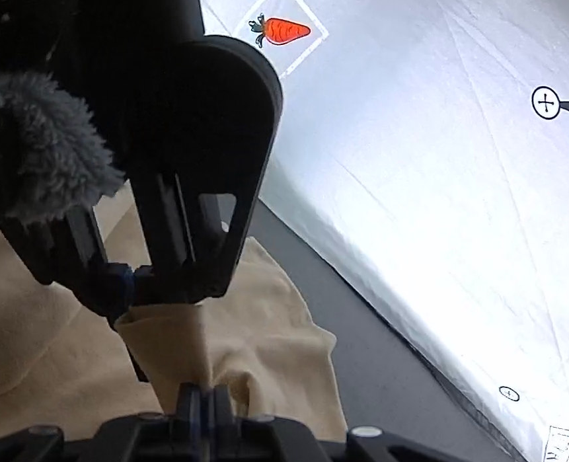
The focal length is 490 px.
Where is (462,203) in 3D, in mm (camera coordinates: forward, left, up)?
(454, -173, 29)

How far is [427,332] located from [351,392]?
0.572 feet

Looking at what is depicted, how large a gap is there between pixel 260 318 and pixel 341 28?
28.5 centimetres

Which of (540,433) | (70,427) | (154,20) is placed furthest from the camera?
(540,433)

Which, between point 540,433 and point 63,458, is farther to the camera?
point 540,433

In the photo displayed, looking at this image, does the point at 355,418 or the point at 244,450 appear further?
the point at 355,418

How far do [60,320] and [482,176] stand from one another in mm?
380

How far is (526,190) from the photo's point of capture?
1.380ft

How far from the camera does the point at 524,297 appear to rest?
45.9cm

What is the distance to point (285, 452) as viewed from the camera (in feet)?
0.266

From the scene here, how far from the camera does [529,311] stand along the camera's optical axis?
1.512 feet

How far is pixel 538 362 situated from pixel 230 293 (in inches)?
13.99

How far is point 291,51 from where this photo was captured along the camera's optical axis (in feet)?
1.586

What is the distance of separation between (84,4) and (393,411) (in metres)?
0.404

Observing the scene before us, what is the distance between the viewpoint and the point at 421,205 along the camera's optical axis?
477 mm

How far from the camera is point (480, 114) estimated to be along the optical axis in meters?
0.417

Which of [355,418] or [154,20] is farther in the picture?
[355,418]

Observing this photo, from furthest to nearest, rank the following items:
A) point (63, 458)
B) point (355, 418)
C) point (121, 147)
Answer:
point (355, 418) > point (121, 147) > point (63, 458)

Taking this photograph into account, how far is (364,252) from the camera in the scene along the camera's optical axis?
0.530 meters

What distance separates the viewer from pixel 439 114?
43.4 cm

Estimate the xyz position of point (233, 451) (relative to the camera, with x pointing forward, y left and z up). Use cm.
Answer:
(9.3, 0.9, -4.5)

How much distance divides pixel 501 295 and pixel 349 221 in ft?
0.592

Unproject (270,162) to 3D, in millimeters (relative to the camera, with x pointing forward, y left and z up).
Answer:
(544, 14, 76)
